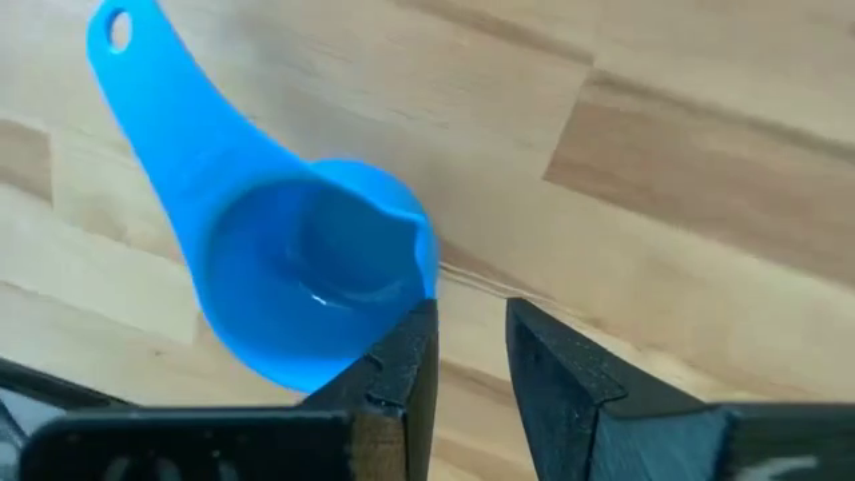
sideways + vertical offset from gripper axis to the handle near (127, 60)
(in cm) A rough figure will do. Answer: left: 10, up: 6
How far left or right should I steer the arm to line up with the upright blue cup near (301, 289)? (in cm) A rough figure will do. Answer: left: 6
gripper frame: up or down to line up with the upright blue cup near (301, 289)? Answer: down
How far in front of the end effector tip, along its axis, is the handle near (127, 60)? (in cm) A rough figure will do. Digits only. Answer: 3
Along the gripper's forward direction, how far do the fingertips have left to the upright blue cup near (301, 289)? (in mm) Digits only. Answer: 56
